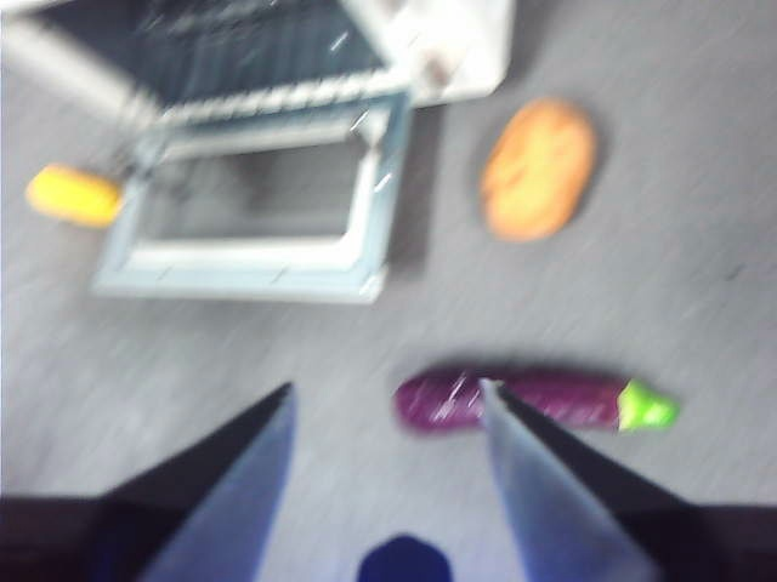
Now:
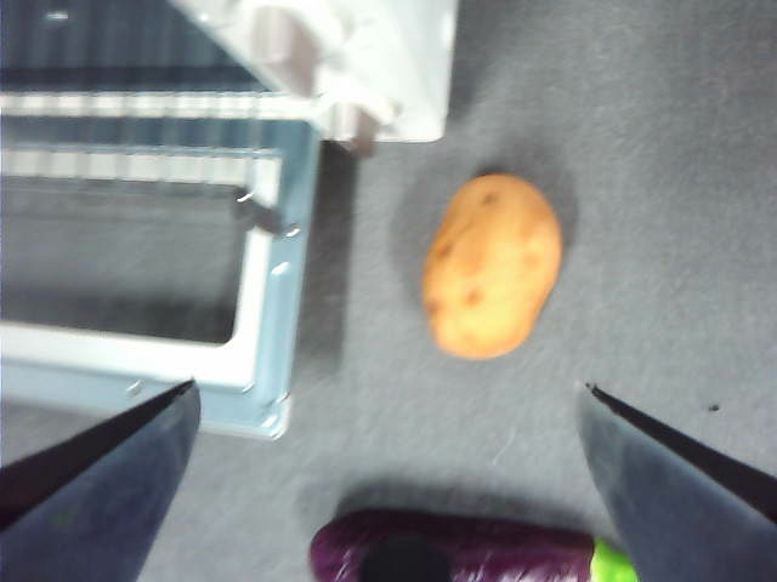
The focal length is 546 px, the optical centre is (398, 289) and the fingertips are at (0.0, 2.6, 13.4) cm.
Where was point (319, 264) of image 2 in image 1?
[414, 197]
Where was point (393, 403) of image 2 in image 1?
[465, 295]
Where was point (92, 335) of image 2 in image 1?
[246, 243]
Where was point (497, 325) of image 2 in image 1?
[541, 213]
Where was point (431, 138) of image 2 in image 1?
[493, 82]
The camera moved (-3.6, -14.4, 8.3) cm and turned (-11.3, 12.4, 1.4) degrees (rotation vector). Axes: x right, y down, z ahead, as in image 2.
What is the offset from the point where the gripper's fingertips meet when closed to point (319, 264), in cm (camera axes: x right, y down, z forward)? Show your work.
In image 1: (414, 197)
Lens distortion: small
Corrected for the turn = (414, 197) rotated by (11.3, -12.4, -1.4) degrees = (288, 79)
Parallax in y = 79 − 264 = -185 px
Pixels from centre = 79 − 289 = -210 px
Depth = (focal length × move down − pixels from centre × move ahead) / parallax = (546 × (-14.4) − (-210) × 8.3) / (-185) = (-7862.4 − (-1743)) / (-185) = -6119.4 / (-185) = 33.1 cm
Right of the camera = (x − centre x) × depth / focal length = (319 − 398) × 33.1 / 546 = -4.8 cm
Down from the camera = (y − centre y) × depth / focal length = (264 − 289) × 33.1 / 546 = -1.5 cm
From the fingertips = (right, down, depth) − fingertips = (-4.8, -1.5, 33.1) − (0.0, 2.6, 13.4) = (-4.8, -4.1, 19.7) cm
Between the fingers? no
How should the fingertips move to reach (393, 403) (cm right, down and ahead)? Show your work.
In image 1: (465, 295)
Lens distortion: small
Corrected for the turn = (465, 295) rotated by (11.3, -12.4, -1.4) degrees = (345, 186)
Parallax in y = 186 − 403 = -217 px
Pixels from centre = 186 − 289 = -103 px
Depth = (focal length × move down − pixels from centre × move ahead) / parallax = (546 × (-14.4) − (-103) × 8.3) / (-217) = (-7862.4 − (-854.9)) / (-217) = -7007.5 / (-217) = 32.3 cm
Right of the camera = (x − centre x) × depth / focal length = (393 − 398) × 32.3 / 546 = -0.3 cm
Down from the camera = (y − centre y) × depth / focal length = (403 − 289) × 32.3 / 546 = 6.7 cm
From the fingertips = (right, down, depth) − fingertips = (-0.3, 6.7, 32.3) − (0.0, 2.6, 13.4) = (-0.3, 4.1, 18.9) cm
Between the fingers? no
